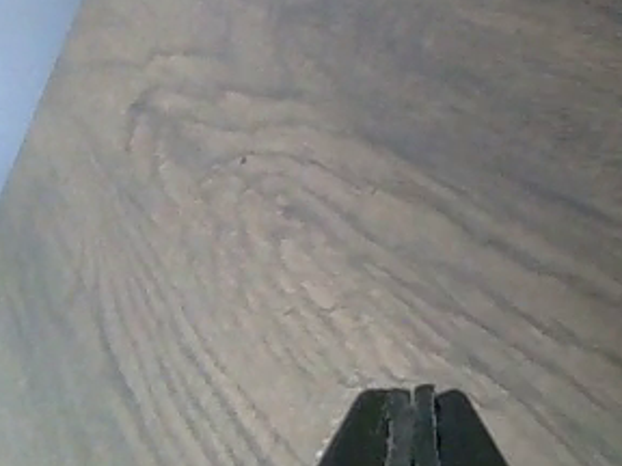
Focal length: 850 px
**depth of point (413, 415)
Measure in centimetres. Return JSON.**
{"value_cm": 8.9}

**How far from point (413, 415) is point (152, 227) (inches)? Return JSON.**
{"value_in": 13.8}

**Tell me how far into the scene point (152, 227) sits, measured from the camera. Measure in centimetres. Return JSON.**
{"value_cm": 42.6}

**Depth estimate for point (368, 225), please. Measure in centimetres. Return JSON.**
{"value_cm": 27.8}

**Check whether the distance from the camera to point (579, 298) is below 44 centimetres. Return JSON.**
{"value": true}

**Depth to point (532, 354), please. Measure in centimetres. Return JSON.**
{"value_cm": 20.8}

